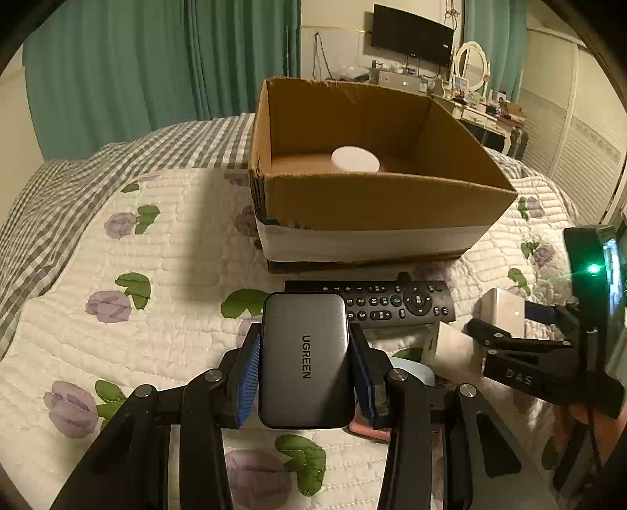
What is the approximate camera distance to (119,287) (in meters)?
0.17

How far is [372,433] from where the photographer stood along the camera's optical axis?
13.3 centimetres

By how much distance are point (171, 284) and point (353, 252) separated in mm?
156

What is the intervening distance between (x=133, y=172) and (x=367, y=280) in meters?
0.35

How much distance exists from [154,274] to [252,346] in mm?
152

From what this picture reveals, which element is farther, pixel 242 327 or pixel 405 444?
pixel 242 327

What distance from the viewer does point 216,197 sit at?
252mm

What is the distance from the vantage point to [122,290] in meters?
0.17

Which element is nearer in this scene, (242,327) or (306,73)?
(242,327)

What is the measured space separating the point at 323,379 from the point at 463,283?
0.640 feet

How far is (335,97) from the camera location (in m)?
0.23

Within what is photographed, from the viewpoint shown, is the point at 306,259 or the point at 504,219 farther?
the point at 504,219

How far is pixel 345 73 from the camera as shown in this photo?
50.53 inches

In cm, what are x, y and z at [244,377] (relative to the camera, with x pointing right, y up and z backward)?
(-2.1, -3.8, -7.7)

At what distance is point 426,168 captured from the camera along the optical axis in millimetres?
276

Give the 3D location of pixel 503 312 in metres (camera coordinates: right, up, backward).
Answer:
(0.184, -0.040, -0.163)

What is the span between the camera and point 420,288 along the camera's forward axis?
19.3 centimetres

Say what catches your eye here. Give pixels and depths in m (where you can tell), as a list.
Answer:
- mirror (470, 66)
- cardboard box (372, 204): 0.139 m
- grey UGREEN charger (306, 361): 0.097 m
